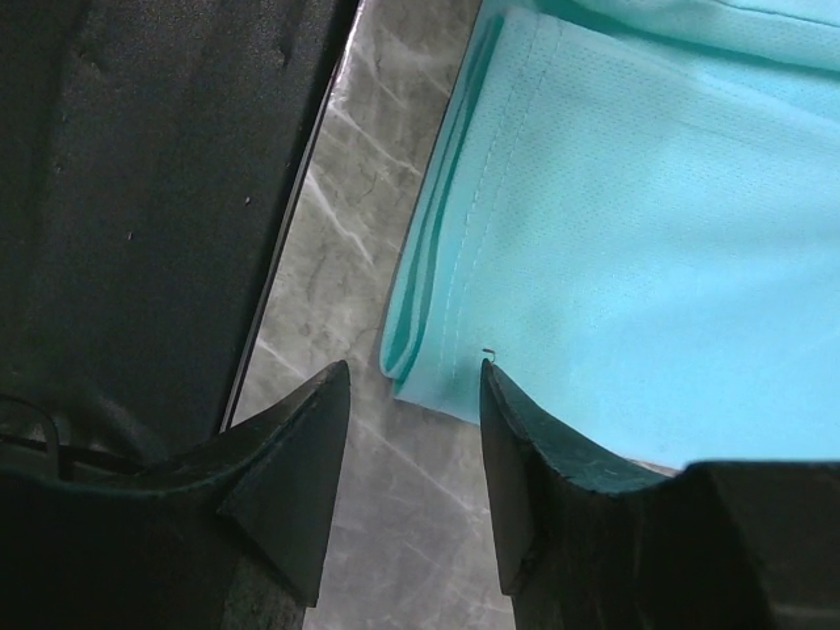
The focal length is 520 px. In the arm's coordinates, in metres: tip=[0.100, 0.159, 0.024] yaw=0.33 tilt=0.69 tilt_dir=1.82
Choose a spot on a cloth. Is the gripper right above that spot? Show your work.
Cloth: at (625, 230)
Going straight down, the gripper lands at: (411, 364)
Error right in the picture ≈ 0.068 m
Error up in the picture ≈ 0.042 m
Picture right, in the arm's axes = (cos(yaw), sin(yaw)) = (cos(0.33), sin(0.33)) = (0.946, 0.324)
Picture up, in the arm's axes = (-sin(yaw), cos(yaw)) = (-0.324, 0.946)
Move = error right * picture right + error up * picture up = 0.068 * (0.946, 0.324) + 0.042 * (-0.324, 0.946) = (0.051, 0.062) m
Target = tip + move = (0.100, 0.159) + (0.051, 0.062) = (0.151, 0.221) m
Distance to move = sqrt(0.051^2 + 0.062^2) = 0.080 m
Lined up (within 0.02 m)? 0.080 >= 0.02, so no
